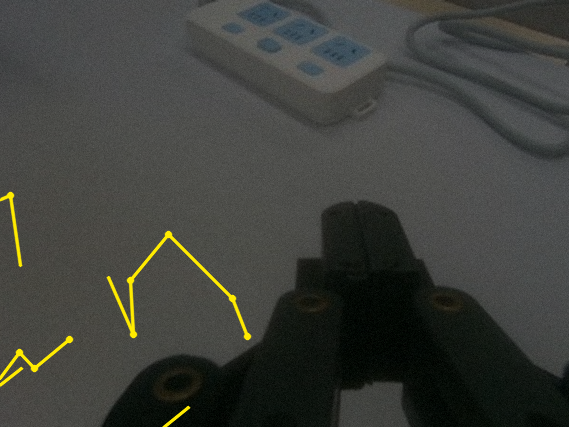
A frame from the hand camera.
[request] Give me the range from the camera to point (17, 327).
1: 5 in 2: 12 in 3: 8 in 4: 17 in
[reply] 3: 8 in
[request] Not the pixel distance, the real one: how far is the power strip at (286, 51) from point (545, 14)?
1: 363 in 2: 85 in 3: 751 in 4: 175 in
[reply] 2: 85 in
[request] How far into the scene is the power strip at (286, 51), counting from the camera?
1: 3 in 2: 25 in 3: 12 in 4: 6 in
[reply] 3: 12 in
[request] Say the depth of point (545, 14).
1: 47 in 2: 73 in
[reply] 2: 73 in
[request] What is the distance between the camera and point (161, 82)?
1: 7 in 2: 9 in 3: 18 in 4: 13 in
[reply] 4: 13 in
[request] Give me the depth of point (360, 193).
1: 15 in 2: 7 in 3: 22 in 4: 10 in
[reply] 4: 10 in
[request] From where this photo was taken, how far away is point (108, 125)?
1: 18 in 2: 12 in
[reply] 2: 12 in
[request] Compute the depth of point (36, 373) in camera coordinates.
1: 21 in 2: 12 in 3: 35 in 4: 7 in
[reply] 4: 7 in
